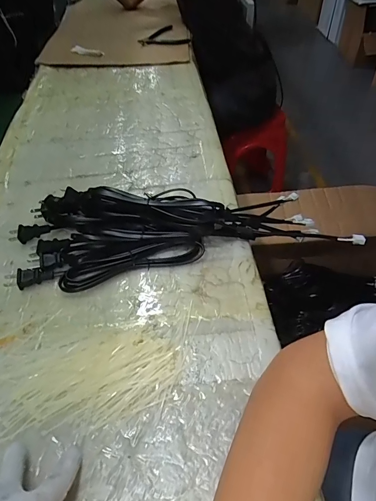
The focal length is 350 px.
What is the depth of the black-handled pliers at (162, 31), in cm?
101.7
